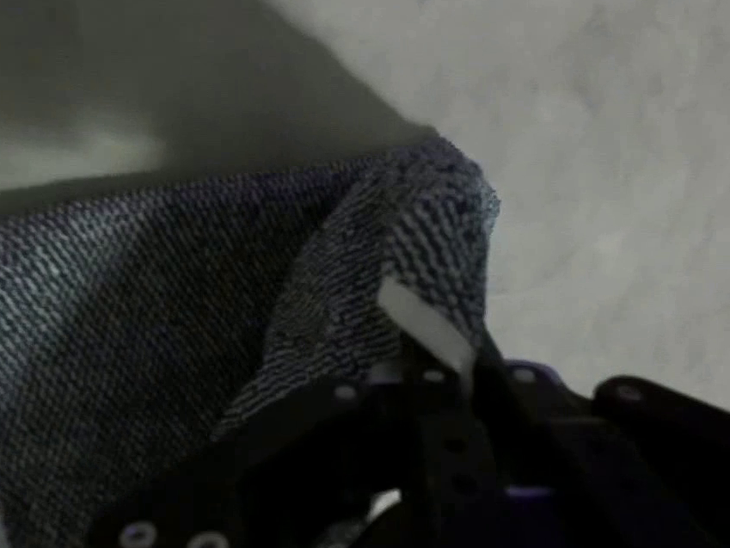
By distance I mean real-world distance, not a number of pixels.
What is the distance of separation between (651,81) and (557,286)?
13.2 cm

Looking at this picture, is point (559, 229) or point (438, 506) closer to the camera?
point (438, 506)

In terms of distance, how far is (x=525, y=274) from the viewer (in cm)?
35.7

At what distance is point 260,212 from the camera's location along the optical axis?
24.3cm

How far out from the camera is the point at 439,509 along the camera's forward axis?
0.083m

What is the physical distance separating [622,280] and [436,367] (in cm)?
31.6

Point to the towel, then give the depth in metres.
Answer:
[99, 354], 0.219 metres

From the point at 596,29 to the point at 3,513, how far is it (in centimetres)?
35.0

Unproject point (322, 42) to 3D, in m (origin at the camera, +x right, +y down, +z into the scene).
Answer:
(-0.017, -0.093, 0.254)

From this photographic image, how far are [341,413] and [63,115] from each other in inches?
6.13

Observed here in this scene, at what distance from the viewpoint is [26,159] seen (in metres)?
0.203

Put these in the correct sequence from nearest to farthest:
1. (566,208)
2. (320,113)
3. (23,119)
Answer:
(23,119) < (320,113) < (566,208)

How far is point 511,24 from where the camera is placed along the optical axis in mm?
308

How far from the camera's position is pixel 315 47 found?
252 mm

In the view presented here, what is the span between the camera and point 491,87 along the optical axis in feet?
1.018

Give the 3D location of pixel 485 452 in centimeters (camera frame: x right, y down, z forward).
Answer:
(1.8, 2.7, 9.8)

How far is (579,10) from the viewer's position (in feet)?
1.088

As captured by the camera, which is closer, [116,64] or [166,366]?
[116,64]
